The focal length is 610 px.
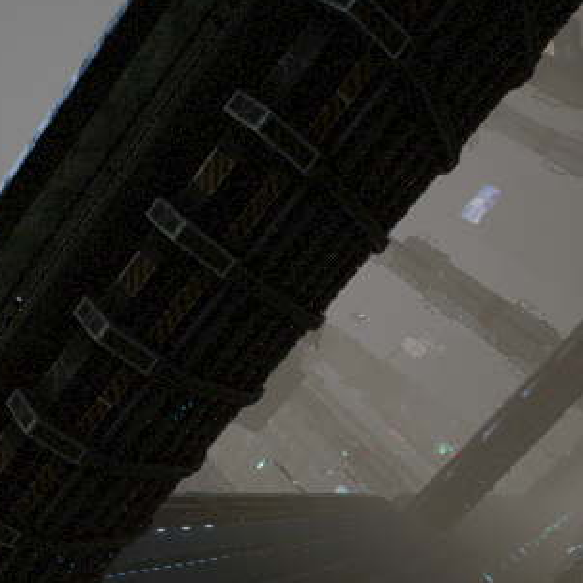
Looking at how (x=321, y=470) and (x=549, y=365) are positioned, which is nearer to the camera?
(x=549, y=365)

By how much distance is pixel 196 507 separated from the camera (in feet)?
53.3

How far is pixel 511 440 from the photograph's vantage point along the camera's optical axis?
3224 centimetres

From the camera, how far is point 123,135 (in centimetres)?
681

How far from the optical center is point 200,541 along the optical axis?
13867 millimetres

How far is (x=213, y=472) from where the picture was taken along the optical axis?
43.2 meters

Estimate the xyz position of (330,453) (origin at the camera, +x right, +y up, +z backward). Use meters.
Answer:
(4.63, -20.68, -77.19)

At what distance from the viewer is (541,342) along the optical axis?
4315cm

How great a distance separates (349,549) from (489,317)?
89.9 feet

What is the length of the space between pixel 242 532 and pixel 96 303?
11378 mm

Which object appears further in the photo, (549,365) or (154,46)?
(549,365)

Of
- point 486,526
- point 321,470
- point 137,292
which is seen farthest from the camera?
point 321,470

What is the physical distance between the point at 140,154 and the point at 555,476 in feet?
279

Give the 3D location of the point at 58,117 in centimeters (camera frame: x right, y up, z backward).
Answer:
(-237, 174, -612)

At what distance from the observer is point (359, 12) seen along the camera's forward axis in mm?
6078

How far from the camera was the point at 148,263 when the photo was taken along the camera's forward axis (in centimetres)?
638

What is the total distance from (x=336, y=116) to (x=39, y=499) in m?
5.27

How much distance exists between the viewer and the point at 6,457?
6.48 metres

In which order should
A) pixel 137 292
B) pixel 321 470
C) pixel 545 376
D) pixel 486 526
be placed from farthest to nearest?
1. pixel 321 470
2. pixel 486 526
3. pixel 545 376
4. pixel 137 292

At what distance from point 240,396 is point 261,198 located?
2.74 metres

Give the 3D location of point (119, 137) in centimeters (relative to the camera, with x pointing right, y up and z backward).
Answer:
(-193, 169, -678)

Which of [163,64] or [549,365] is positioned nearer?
[163,64]

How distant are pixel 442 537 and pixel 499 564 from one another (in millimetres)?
8389
